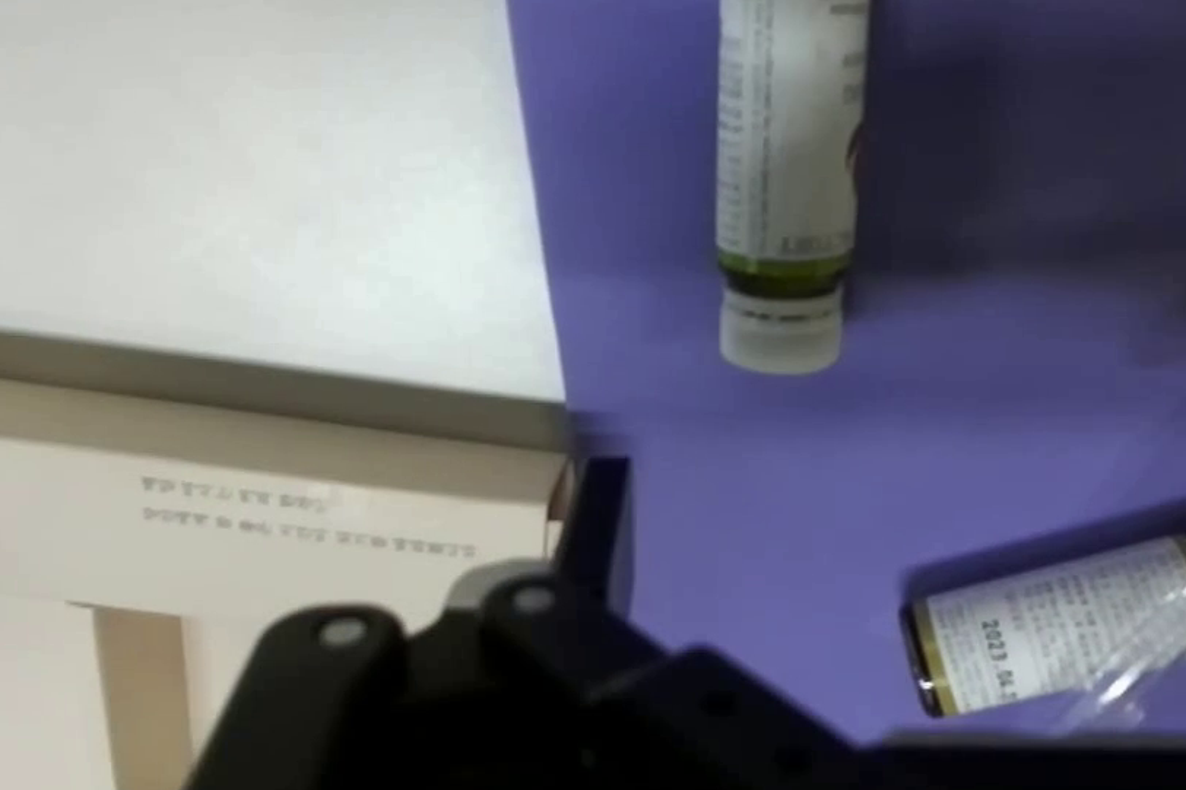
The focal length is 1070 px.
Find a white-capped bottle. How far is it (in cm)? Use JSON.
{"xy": [790, 114], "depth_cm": 17.0}
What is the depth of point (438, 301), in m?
0.21
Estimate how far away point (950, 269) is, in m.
0.20
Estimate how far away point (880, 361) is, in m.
0.21
